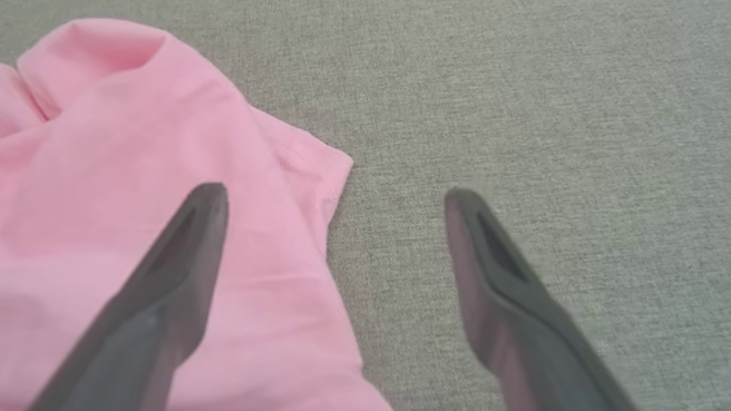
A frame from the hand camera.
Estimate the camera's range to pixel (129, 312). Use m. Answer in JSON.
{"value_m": 0.074}
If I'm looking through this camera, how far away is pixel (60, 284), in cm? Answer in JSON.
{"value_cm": 14.1}
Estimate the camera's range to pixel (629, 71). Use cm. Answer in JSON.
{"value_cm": 23.7}
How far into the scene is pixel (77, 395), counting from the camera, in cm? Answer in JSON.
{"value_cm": 6.2}
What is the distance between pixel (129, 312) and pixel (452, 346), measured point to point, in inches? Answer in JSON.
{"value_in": 4.8}
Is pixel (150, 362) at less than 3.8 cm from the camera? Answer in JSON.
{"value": false}
